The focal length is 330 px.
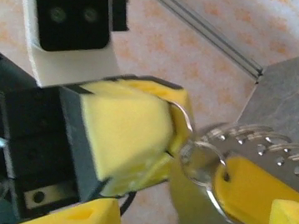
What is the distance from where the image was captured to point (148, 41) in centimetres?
86.4

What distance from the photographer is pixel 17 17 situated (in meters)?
0.785

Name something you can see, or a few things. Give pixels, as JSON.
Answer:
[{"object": "ring", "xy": [204, 162]}, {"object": "key", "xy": [258, 196]}]

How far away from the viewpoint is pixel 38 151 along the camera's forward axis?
0.591 ft

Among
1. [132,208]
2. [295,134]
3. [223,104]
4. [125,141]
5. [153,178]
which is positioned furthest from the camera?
[223,104]

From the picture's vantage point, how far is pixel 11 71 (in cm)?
24.9

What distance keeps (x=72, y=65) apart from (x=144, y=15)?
0.704 meters

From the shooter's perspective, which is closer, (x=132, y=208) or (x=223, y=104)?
(x=132, y=208)

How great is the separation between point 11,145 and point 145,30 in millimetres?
729

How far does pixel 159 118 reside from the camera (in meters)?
0.126

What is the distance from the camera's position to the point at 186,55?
35.02 inches

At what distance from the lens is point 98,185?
14.1 cm

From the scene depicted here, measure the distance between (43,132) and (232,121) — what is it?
0.796 m

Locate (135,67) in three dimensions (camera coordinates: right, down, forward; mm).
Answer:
(-35, -115, 853)

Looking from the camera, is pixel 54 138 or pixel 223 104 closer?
pixel 54 138

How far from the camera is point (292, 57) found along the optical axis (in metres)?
0.768

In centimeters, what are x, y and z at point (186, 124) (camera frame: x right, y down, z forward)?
(1.5, 0.5, 12.8)

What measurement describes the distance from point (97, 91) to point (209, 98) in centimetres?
78.1
